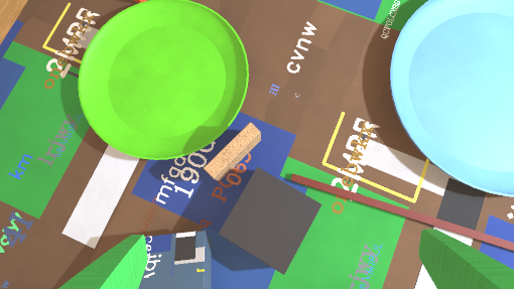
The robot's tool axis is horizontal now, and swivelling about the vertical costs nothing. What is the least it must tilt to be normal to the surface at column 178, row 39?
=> 90 degrees
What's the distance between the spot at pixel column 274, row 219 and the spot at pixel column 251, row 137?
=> 3.4 in
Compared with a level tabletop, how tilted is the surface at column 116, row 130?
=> 23 degrees
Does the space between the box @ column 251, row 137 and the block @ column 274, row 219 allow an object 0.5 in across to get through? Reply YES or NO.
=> YES
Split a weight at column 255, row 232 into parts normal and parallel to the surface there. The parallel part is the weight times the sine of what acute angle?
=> 0 degrees
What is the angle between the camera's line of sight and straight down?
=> 10 degrees
